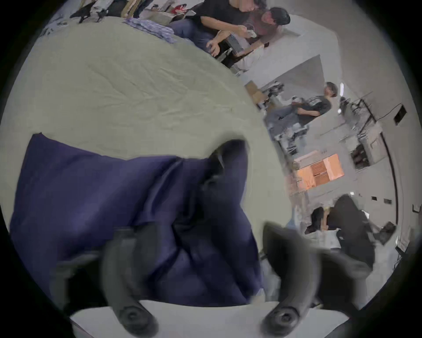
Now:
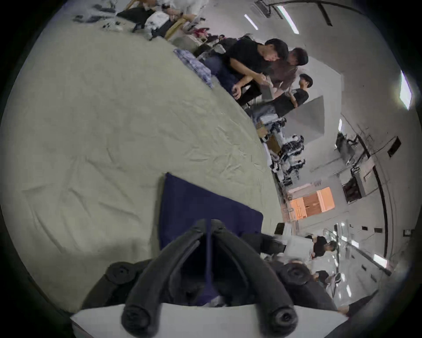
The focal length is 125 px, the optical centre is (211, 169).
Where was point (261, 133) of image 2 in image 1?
[257, 98]
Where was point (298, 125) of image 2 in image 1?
[297, 89]
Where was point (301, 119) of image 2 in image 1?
[299, 83]
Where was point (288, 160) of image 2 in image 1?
[291, 126]
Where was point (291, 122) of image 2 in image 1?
[290, 87]
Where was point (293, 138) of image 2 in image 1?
[293, 100]
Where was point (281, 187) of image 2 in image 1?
[287, 155]
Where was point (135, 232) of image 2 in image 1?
out of view
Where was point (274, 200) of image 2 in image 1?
[274, 165]
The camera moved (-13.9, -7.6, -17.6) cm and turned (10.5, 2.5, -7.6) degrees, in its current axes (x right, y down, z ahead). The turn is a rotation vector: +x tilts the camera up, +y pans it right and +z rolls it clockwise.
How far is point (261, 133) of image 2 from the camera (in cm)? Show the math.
Match in image 1: (257, 98)
Lens distortion: too large to triangulate
Depth by eye ≈ 268.6 cm
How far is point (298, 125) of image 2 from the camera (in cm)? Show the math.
Match in image 1: (297, 89)
Lens distortion: too large to triangulate
Depth by eye ≈ 402.9 cm
